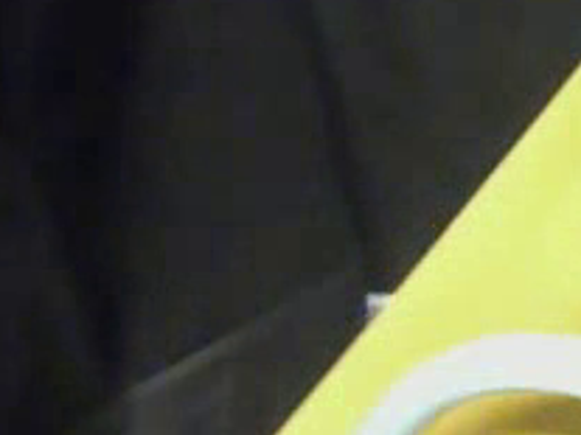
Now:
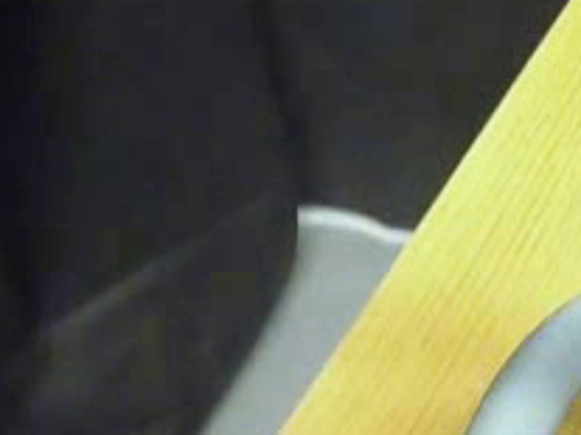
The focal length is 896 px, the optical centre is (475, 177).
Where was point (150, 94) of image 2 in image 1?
[228, 173]
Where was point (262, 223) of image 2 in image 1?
[333, 303]
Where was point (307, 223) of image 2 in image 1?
[369, 304]
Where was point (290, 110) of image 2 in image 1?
[357, 196]
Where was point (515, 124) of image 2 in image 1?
[504, 189]
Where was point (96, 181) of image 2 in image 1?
[178, 251]
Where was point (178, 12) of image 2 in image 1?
[254, 100]
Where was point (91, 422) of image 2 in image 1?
out of view
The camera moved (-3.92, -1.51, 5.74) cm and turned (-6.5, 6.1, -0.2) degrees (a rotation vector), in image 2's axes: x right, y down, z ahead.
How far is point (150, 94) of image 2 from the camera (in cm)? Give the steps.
In image 1: (228, 173)
Lens distortion: too large to triangulate
Depth ~ 69.1 cm
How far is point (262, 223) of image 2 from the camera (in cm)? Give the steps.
In image 1: (333, 303)
Lens distortion: too large to triangulate
Depth ~ 90.5 cm
